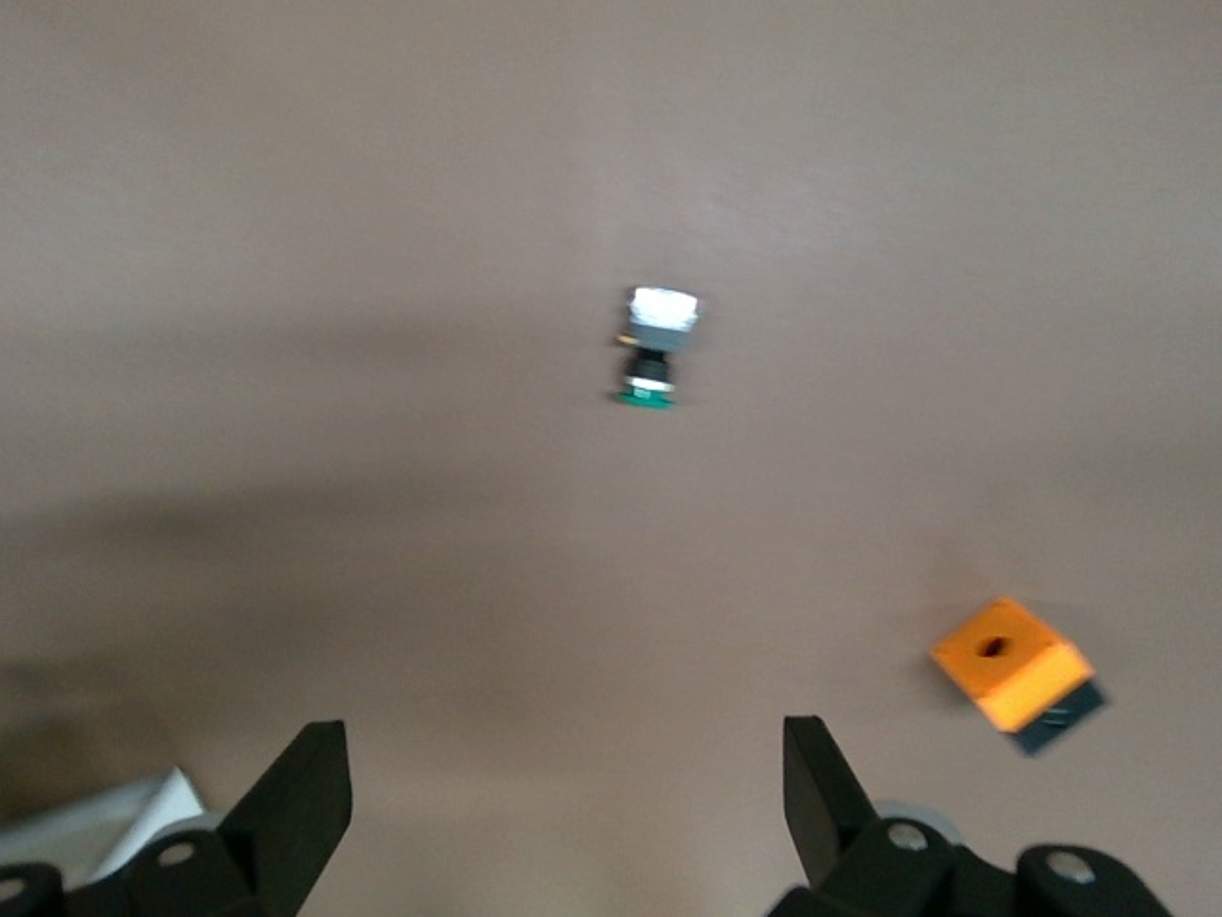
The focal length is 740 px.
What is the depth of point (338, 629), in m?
0.547
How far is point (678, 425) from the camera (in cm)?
52.5
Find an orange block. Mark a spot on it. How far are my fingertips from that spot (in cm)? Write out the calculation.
Where the fingertips would meet: at (566, 730), depth ≈ 16.4 cm
Orange block: at (1012, 663), depth ≈ 51.8 cm
Forward = object depth - fingertip depth = 51.8 - 16.4 = 35.4 cm
Right of the fingertips ≈ 29.2 cm
Down from the fingertips ≈ 8.3 cm
Distance = √(forward² + right² + down²) = √(35.4² + 29.2² + 8.3²) = 46.6 cm
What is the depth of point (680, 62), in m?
0.466
